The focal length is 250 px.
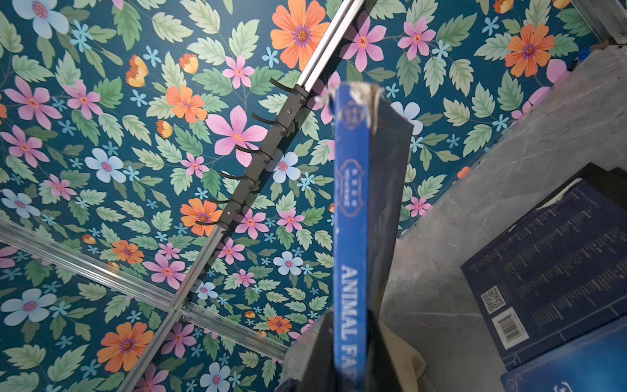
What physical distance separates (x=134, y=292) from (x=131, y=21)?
0.673m

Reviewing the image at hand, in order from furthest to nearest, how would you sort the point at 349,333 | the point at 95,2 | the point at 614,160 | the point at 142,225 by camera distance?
1. the point at 142,225
2. the point at 95,2
3. the point at 614,160
4. the point at 349,333

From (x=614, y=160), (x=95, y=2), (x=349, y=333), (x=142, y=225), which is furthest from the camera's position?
(x=142, y=225)

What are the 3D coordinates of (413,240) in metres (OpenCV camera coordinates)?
(0.238, 0.096, 0.576)

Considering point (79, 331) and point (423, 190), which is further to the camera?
point (79, 331)

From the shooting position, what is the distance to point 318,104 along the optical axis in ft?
1.706

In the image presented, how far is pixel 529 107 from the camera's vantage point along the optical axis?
45.7 cm

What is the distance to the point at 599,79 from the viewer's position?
347 millimetres

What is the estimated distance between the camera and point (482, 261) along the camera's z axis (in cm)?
33.8

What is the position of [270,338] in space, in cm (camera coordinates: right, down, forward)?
(-14.0, 46.2, 93.7)

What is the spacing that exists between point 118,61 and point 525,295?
74.3 cm

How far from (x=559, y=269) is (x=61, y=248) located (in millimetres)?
1081

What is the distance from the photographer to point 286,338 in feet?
3.064

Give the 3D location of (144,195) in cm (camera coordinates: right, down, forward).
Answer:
(-41.0, -0.4, 67.7)

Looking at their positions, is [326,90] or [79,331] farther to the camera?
[79,331]

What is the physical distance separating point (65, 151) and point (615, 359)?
3.089ft

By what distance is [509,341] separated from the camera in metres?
0.263

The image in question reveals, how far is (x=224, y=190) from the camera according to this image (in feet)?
2.129

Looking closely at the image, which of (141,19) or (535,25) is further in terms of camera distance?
(141,19)

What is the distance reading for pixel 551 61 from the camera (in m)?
0.416

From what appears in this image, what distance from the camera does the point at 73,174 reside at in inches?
26.06

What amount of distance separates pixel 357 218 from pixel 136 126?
66.7 cm

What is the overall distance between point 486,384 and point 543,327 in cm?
12.3
